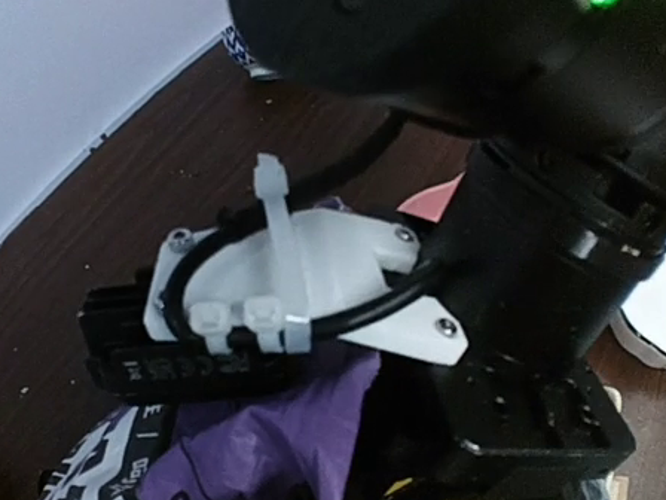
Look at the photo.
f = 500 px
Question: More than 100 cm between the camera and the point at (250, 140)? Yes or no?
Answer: no

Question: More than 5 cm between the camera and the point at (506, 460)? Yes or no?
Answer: yes

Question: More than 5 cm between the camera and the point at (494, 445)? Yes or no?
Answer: yes

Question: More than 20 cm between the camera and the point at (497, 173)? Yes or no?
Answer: no

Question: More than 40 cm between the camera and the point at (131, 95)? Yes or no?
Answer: yes

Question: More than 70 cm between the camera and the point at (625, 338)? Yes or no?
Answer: no

